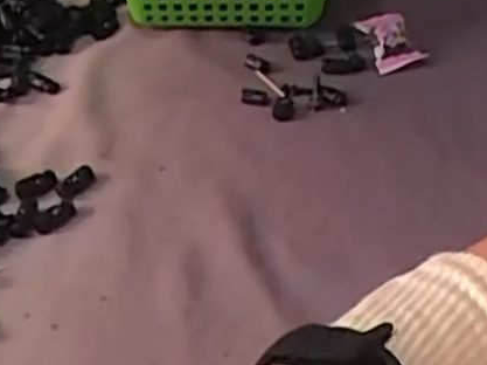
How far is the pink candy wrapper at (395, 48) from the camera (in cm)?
70.3
